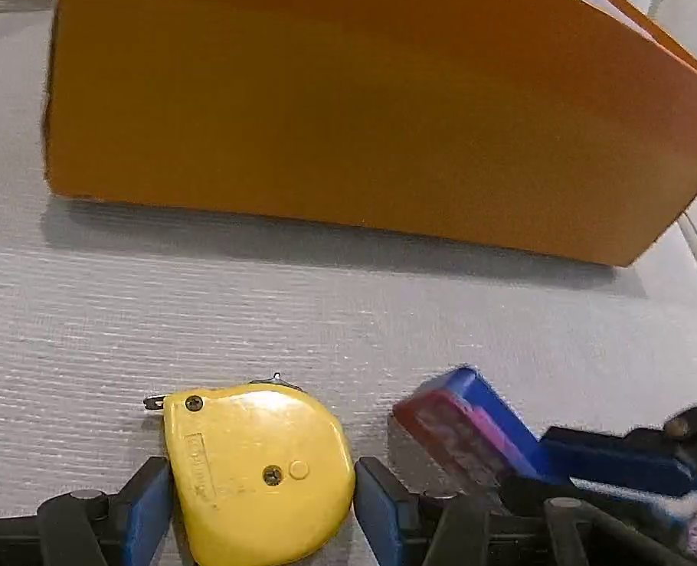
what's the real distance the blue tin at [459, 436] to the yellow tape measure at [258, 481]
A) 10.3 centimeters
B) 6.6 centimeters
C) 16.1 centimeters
B
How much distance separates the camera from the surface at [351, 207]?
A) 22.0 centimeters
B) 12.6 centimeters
A
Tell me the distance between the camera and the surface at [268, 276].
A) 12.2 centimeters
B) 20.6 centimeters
B
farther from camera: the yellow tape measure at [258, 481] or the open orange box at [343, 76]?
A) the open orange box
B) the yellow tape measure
A
